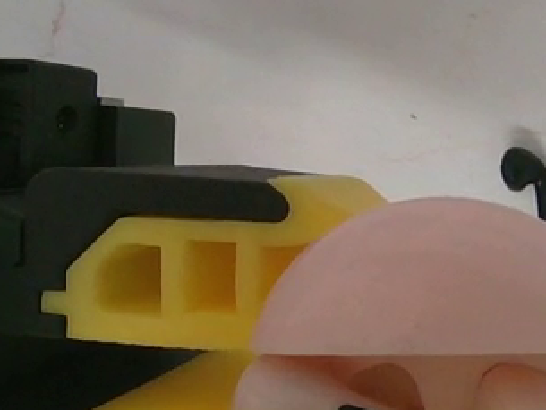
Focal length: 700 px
Prompt: I'd like the distance from the camera to the pale pink charging case located at <452, 280>. (in m) Answer in a sentence.
Response: The picture puts the pale pink charging case located at <452, 280> at a depth of 0.077 m.

Prompt: Give the depth of pixel <362, 283> relative to the camera. (in m) Answer in a sentence.
Response: In this image, the depth of pixel <362, 283> is roughly 0.080 m.

Prompt: What is the distance between the camera and pixel <307, 222>? (in m) Tell me briefly.
Response: Pixel <307, 222> has a depth from the camera of 0.102 m.

Prompt: The pale pink charging case located at <452, 280> to pixel <42, 296>, how far? (in m) Answer in a sentence.
Response: The vector from the pale pink charging case located at <452, 280> to pixel <42, 296> has a length of 0.062 m.

Prompt: How far away from the viewer does pixel <42, 296> sit? (in m) Tell me briefly.
Response: The distance between the lens and pixel <42, 296> is 0.106 m.

